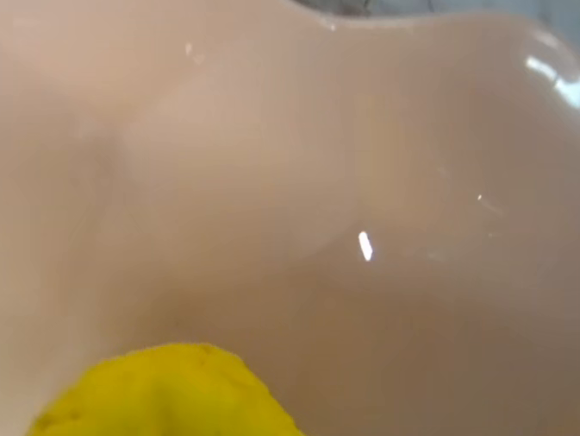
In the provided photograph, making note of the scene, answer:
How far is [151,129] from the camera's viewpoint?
13.2 cm

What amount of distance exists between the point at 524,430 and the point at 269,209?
76 millimetres

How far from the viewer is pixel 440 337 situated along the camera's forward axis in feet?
0.518

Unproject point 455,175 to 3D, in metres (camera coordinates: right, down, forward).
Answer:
(0.035, -0.009, 0.139)

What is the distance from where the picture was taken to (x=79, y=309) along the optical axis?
143 mm

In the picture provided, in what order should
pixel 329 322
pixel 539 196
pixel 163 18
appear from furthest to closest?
1. pixel 329 322
2. pixel 539 196
3. pixel 163 18

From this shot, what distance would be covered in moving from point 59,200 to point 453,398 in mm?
108

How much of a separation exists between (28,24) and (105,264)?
0.197 ft

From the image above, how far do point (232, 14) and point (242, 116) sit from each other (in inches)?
0.95

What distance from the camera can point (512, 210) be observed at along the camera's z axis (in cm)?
13.9

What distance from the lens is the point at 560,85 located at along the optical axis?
126mm

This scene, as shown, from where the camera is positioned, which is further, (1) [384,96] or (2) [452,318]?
(2) [452,318]

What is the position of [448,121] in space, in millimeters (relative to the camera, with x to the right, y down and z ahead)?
(32, -20, 132)

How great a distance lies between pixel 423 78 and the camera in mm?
128

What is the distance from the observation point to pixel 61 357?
14.3 centimetres

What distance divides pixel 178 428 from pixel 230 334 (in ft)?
0.195

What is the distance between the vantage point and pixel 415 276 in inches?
6.04

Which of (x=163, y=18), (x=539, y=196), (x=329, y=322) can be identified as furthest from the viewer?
(x=329, y=322)

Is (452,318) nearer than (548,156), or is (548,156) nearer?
(548,156)

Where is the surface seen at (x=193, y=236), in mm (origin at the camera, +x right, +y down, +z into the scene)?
(-26, 4, 149)

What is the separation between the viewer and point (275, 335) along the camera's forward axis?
0.525ft

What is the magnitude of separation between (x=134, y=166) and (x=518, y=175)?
85 mm
